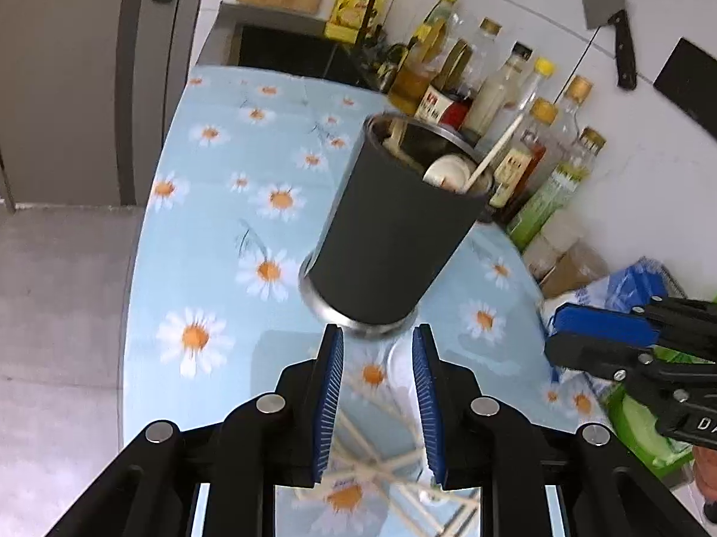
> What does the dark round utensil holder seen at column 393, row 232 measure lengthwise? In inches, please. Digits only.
7.5
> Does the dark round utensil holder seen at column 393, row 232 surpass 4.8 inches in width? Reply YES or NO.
NO.
